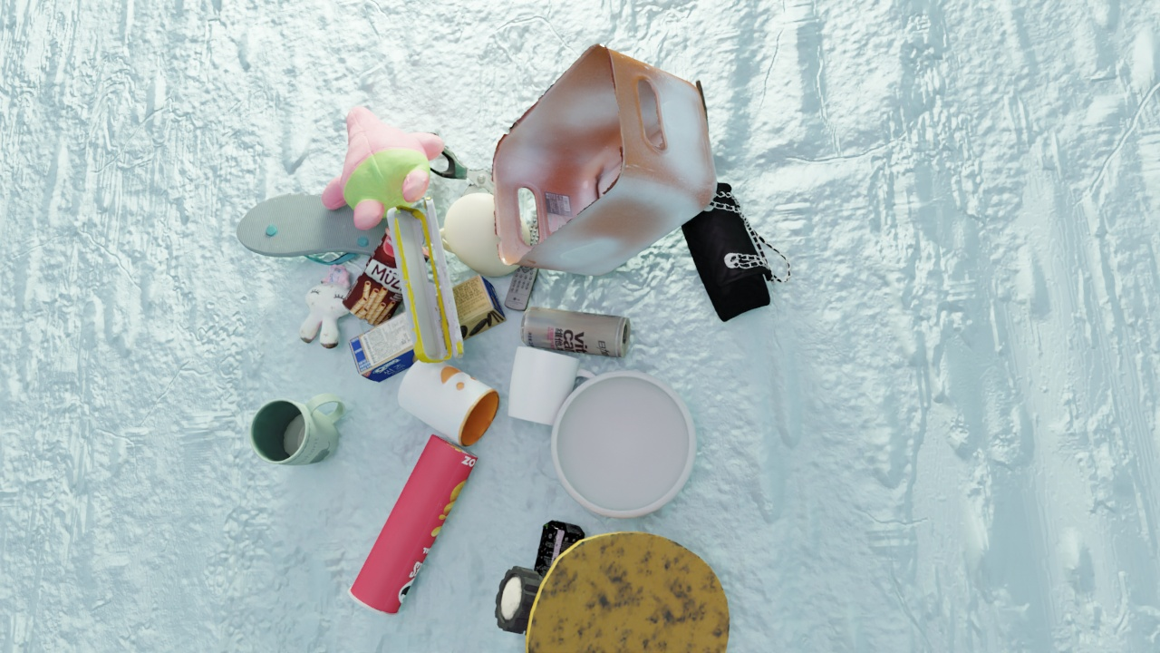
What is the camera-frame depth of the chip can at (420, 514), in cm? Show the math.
Edges: (455, 445), (370, 608)
Physical size parallel to the image plane ~ 23.2 cm
Apparent size = sqrt((455 - 370)**2 + (608 - 445)**2) = 184 px
Focal length ~ 830 px
Depth = focal length * physical size / apparent size = 830 * 23.2 / 184 = 104.7 cm
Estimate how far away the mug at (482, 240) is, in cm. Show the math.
Edges: (465, 194), (495, 277)
Physical size parallel to the image plane ~ 11.7 cm
Apparent size = sqrt((495 - 465)**2 + (277 - 194)**2) = 88 px
Depth = focal length * physical size / apparent size = 830 * 11.7 / 88 = 110.4 cm
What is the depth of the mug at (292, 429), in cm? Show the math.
Edges: (250, 430), (338, 430)
Physical size parallel to the image plane ~ 11.7 cm
Apparent size = 338 - 250 = 88 px
Depth = focal length * physical size / apparent size = 830 * 11.7 / 88 = 110.4 cm
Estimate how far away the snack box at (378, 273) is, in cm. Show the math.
Edges: (389, 236), (346, 308)
Physical size parallel to the image plane ~ 11.5 cm
Apparent size = sqrt((389 - 346)**2 + (308 - 236)**2) = 84 px
Depth = focal length * physical size / apparent size = 830 * 11.5 / 84 = 113.6 cm
